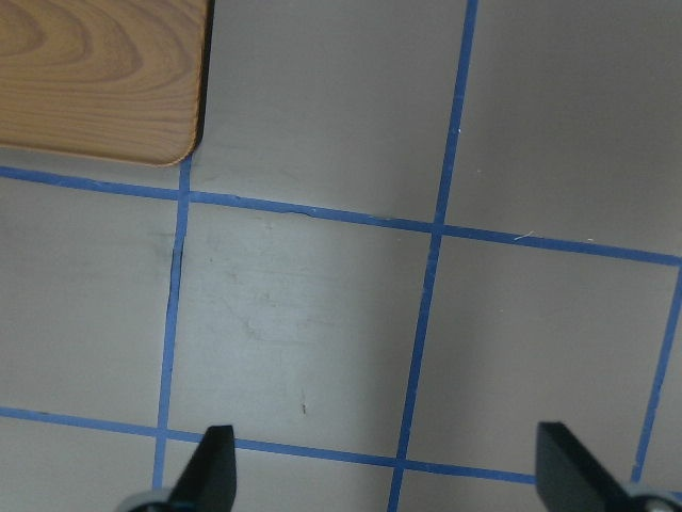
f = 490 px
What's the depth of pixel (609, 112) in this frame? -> 45.3 cm.
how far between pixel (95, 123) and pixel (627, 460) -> 61.3 cm.
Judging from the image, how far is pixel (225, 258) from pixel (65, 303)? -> 16.3 cm.
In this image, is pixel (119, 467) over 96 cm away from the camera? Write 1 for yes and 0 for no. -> 0
